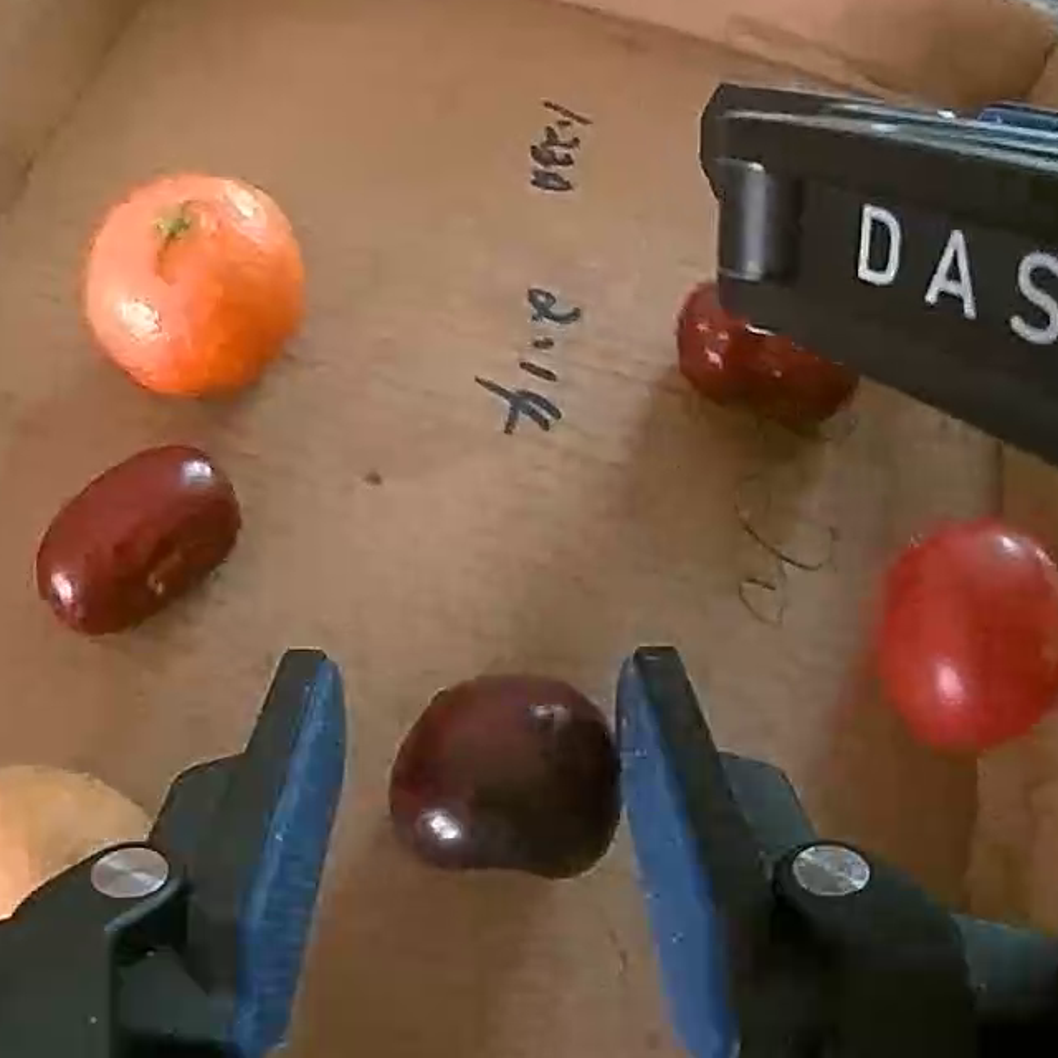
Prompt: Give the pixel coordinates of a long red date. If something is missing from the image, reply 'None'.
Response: 136,539

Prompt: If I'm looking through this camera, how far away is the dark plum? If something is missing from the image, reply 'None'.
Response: 5 inches

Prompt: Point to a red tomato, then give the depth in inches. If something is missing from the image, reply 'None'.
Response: 976,637, 5 inches

